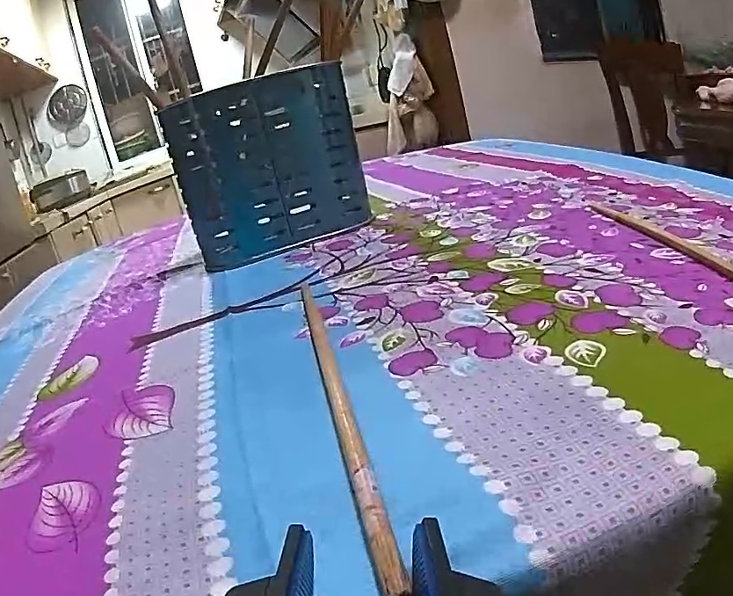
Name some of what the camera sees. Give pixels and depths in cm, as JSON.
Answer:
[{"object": "wooden chopstick", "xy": [344, 414], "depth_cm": 18.9}, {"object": "blue perforated utensil holder", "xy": [270, 168], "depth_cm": 41.2}, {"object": "flowered tablecloth", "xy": [81, 414], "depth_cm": 24.5}]

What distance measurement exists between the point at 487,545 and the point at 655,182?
1.425 feet

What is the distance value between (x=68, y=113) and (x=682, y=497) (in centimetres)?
381.2

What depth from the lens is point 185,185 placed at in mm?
411

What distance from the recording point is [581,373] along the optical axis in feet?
0.613

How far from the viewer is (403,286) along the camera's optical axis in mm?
301

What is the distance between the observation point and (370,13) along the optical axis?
2000mm

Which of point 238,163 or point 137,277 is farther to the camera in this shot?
point 137,277

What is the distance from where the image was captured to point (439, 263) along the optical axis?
0.325 meters

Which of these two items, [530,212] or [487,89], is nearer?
[530,212]

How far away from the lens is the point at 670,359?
0.181m

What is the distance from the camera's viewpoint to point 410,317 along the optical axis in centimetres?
26.1

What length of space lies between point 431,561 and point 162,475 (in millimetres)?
124

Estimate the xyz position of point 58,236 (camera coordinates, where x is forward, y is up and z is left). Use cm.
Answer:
(171.6, 26.1, 109.2)

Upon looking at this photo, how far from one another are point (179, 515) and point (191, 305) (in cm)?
22.3

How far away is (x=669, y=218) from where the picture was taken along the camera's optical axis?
335mm

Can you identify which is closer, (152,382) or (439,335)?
(439,335)

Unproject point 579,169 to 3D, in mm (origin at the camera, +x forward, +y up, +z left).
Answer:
(527, 141, -220)
